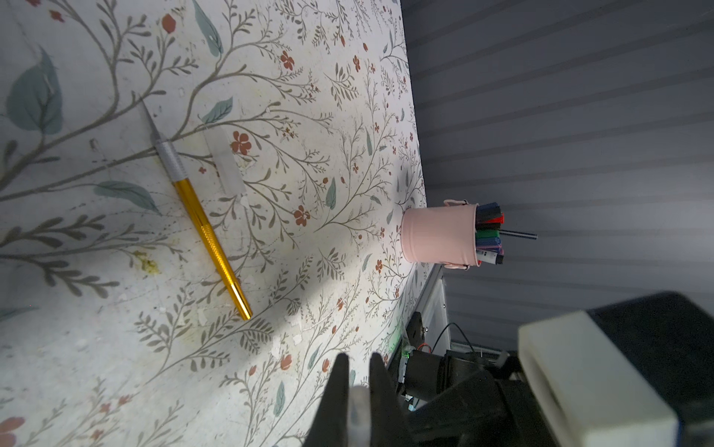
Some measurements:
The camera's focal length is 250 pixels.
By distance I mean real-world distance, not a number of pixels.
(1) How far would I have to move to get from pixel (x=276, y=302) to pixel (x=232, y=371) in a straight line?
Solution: 5.0 cm.
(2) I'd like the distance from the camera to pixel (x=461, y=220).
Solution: 37.4 cm.
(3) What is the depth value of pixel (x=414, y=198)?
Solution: 48.4 cm.
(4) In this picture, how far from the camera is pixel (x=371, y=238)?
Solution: 33.7 cm.
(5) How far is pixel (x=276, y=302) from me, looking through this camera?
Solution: 20.0 cm.
